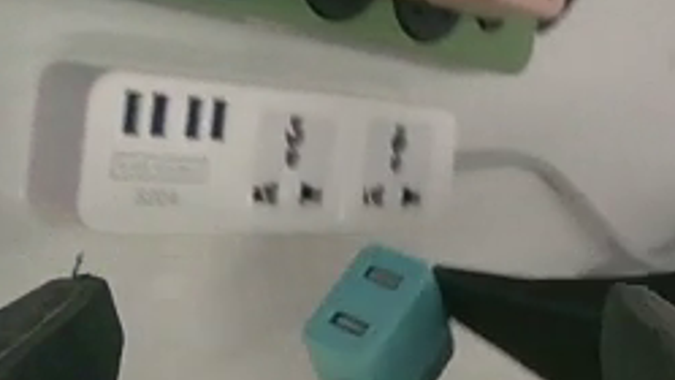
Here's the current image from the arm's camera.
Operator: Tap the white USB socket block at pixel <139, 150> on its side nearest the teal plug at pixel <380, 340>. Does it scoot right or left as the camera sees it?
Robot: left
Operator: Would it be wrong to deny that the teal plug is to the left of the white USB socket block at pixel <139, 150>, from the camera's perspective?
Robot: no
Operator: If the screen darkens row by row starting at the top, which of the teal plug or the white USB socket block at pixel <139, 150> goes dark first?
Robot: the white USB socket block
